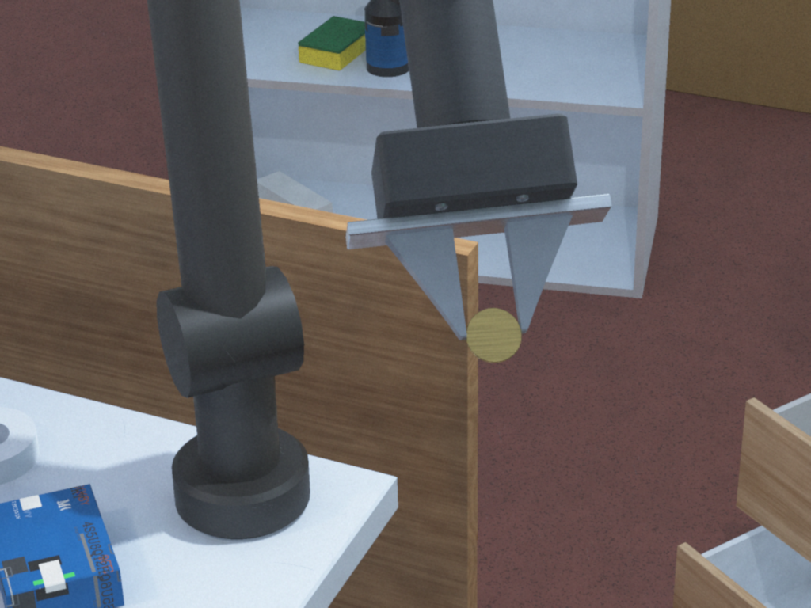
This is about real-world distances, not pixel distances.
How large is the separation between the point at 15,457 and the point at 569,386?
59.37 inches

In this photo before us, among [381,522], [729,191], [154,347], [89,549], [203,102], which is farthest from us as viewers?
[729,191]

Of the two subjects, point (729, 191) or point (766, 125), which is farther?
point (766, 125)

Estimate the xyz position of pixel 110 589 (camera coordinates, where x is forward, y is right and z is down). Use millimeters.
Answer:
(1172, -183, 177)

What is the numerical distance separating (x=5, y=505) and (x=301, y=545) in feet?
0.63

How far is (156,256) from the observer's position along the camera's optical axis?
1423 millimetres

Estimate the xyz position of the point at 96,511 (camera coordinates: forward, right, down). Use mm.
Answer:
(1216, -199, 133)

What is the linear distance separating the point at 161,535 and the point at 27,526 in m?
0.09

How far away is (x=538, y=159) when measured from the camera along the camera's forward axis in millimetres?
775

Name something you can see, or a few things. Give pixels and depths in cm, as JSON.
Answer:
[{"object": "coin", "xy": [493, 335], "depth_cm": 78.4}]

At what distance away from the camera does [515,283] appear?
788mm

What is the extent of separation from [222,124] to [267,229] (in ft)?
0.86

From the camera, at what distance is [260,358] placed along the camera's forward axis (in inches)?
46.36

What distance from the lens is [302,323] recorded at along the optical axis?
1.40m

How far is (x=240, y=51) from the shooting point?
3.632ft

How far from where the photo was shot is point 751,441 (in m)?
2.11

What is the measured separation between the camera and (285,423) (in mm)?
1456

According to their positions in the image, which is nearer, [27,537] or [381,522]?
[27,537]
